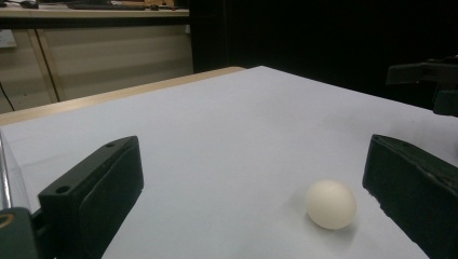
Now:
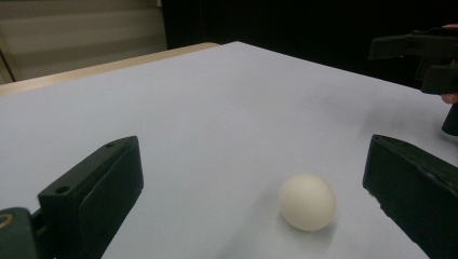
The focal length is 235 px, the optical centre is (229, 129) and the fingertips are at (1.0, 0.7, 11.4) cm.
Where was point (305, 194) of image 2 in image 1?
[329, 196]
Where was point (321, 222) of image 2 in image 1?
[343, 222]
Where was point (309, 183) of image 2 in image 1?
[331, 188]
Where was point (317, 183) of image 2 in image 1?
[338, 188]
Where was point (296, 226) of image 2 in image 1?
[321, 225]
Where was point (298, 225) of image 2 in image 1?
[323, 224]
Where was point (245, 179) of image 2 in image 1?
[274, 184]
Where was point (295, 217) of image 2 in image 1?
[319, 217]
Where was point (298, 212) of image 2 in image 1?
[323, 211]
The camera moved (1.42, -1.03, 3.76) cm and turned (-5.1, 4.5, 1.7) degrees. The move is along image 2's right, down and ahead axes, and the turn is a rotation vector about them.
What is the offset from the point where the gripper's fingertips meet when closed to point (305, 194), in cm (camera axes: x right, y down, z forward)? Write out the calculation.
In image 1: (329, 196)
Lens distortion: small
Without the rotation = (329, 196) rotated by (5.1, -4.5, -1.7) degrees = (308, 170)
Parallax in y = 170 - 194 = -24 px
Pixels from centre = 170 - 129 = 41 px
Depth = (focal length · move down - pixels from centre · move ahead) / parallax = (235 · (-1.03) - 41 · 3.76) / (-24) = (-242.05 - 154.16) / (-24) = -396.21 / (-24) = 16.5 cm
Right of the camera = (x - centre x) · depth / focal length = (305 - 229) · 16.5 / 235 = 5.3 cm
Down from the camera = (y - centre y) · depth / focal length = (194 - 129) · 16.5 / 235 = 4.6 cm
Offset = (right, down, depth) - fingertips = (5.3, 4.6, 16.5) - (1.0, 0.7, 11.4) = (4.3, 3.9, 5.1) cm
Between the fingers? no
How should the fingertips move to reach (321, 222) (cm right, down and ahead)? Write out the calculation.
In image 1: (343, 222)
Lens distortion: small
Without the rotation = (343, 222) rotated by (5.1, -4.5, -1.7) degrees = (320, 193)
Parallax in y = 193 - 222 = -29 px
Pixels from centre = 193 - 129 = 64 px
Depth = (focal length · move down - pixels from centre · move ahead) / parallax = (235 · (-1.03) - 64 · 3.76) / (-29) = (-242.05 - 240.64) / (-29) = -482.69 / (-29) = 16.6 cm
Right of the camera = (x - centre x) · depth / focal length = (321 - 229) · 16.6 / 235 = 6.5 cm
Down from the camera = (y - centre y) · depth / focal length = (222 - 129) · 16.6 / 235 = 6.6 cm
Offset = (right, down, depth) - fingertips = (6.5, 6.6, 16.6) - (1.0, 0.7, 11.4) = (5.5, 5.9, 5.2) cm
Between the fingers? no
